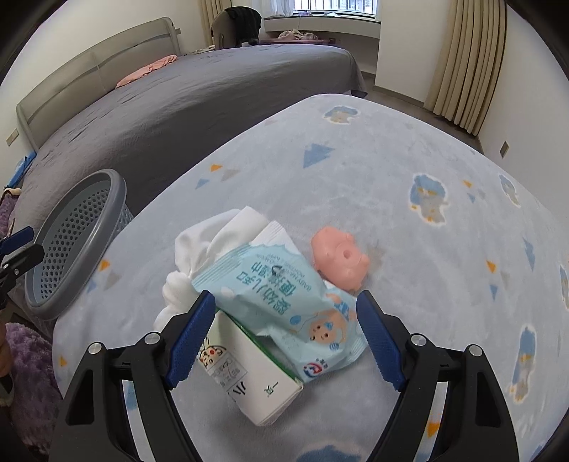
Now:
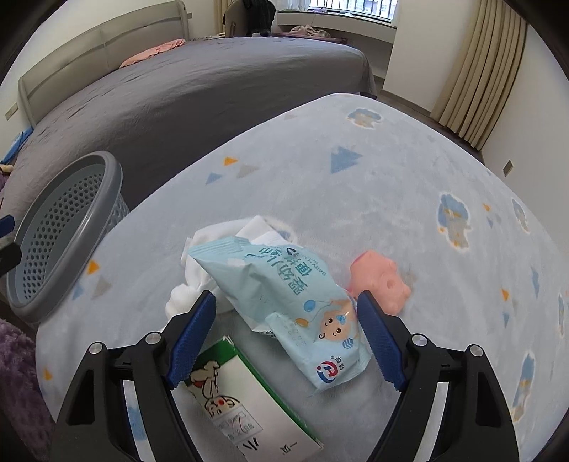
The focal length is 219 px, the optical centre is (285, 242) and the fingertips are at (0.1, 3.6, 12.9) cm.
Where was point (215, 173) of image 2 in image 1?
[203, 179]
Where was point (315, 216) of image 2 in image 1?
[286, 205]
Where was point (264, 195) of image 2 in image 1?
[244, 193]
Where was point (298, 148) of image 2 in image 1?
[275, 149]
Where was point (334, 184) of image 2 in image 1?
[305, 176]
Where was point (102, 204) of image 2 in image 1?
[110, 215]
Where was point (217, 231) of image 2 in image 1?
[204, 225]
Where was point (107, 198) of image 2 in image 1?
[114, 209]
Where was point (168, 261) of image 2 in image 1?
[166, 253]
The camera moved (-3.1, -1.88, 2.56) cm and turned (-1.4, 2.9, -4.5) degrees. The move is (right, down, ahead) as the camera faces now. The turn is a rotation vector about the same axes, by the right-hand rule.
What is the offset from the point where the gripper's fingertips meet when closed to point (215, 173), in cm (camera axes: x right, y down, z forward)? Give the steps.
Match in image 1: (203, 179)
Lens distortion: too large to triangulate
Depth by eye: about 20.5 cm
Right of the camera: about -7.1 cm
Down from the camera: about -6.9 cm
Offset = (right, down, depth) - fingertips = (-7.1, -6.9, 20.5) - (0.1, 3.6, 12.9) = (-7.2, -10.5, 7.6) cm
Between the fingers? no
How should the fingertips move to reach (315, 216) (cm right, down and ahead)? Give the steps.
Match in image 1: (286, 205)
Lens distortion: small
Without the rotation = (286, 205) rotated by (1.4, -2.9, 4.5) degrees = (278, 199)
Parallax in x = 278 - 315 = -37 px
Pixels from centre = 278 - 285 = -7 px
Depth = (focal length * move right - pixels from centre * move ahead) / parallax = (219 * (-3.1) - (-7) * 2.56) / (-37) = (-678.9 - (-17.92)) / (-37) = -660.98 / (-37) = 17.9 cm
Right of the camera = (x - centre x) * depth / focal length = (315 - 285) * 17.9 / 219 = 2.5 cm
Down from the camera = (y - centre y) * depth / focal length = (216 - 242) * 17.9 / 219 = -2.1 cm
Offset = (right, down, depth) - fingertips = (2.5, -2.1, 17.9) - (0.1, 3.6, 12.9) = (2.4, -5.7, 5.0) cm
Between the fingers? no
